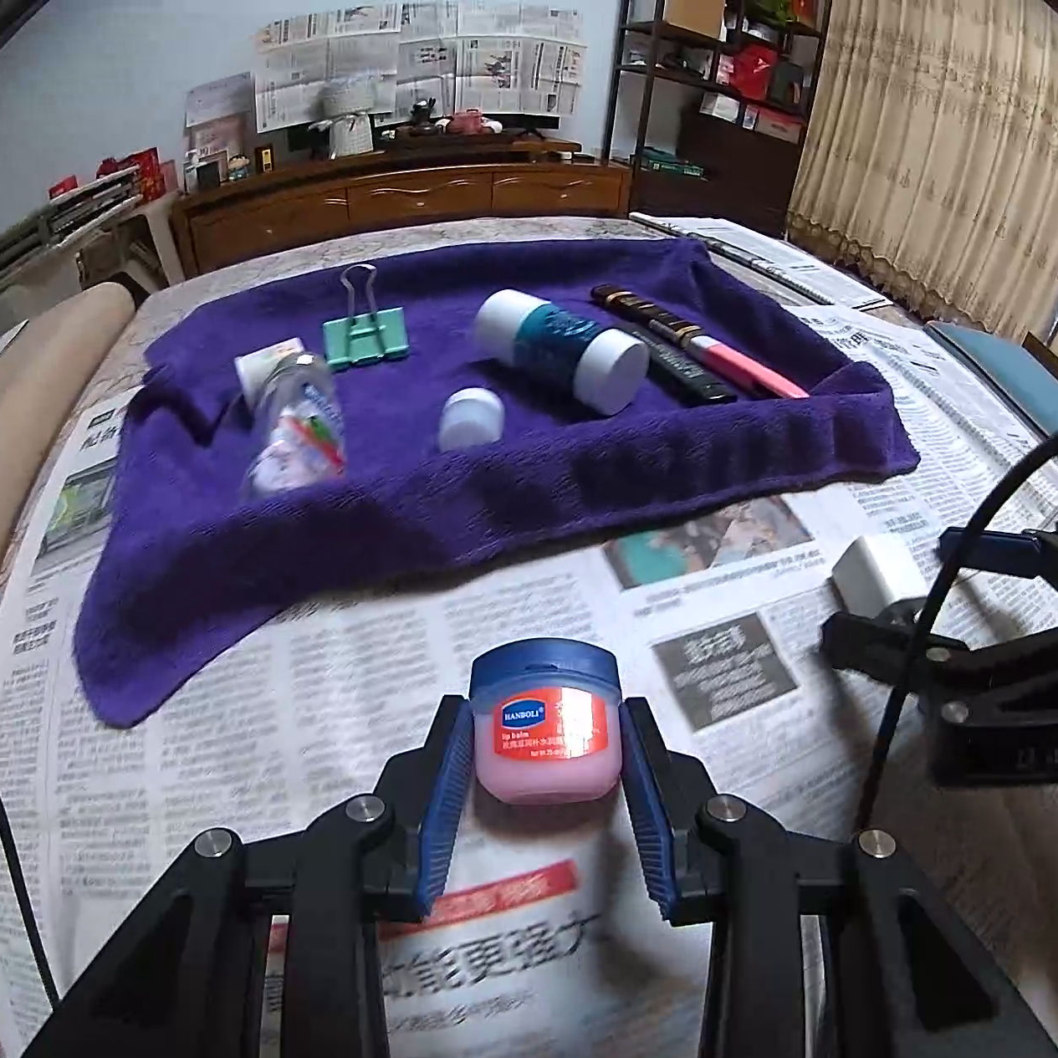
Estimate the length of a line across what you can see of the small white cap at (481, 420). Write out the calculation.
Actual span ≈ 2.3 cm
Edges: (440, 420), (504, 420)
Span in the image = 504 − 440 = 64 px
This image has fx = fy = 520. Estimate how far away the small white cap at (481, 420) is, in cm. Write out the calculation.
Depth = focal length × actual span ÷ span in the image = 520 × 2.3 ÷ 64 = 18.7 cm
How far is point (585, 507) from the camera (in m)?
0.167
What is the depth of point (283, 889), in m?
0.061
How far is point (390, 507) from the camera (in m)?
0.138
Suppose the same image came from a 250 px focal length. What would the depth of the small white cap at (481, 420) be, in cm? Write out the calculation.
Depth = focal length × actual span ÷ span in the image = 250 × 2.3 ÷ 64 = 9.0 cm
